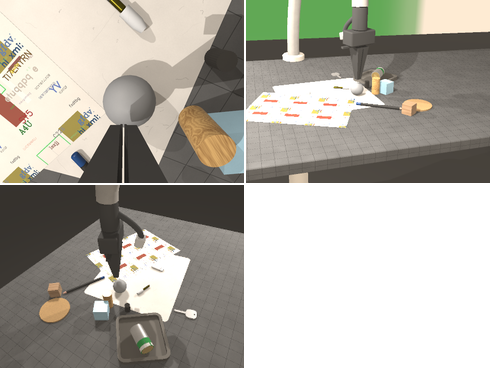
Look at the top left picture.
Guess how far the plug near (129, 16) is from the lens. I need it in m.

The plug near (129, 16) sits about 0.148 m away.

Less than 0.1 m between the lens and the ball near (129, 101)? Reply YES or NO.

NO

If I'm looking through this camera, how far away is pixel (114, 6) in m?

It's about 0.150 m away.

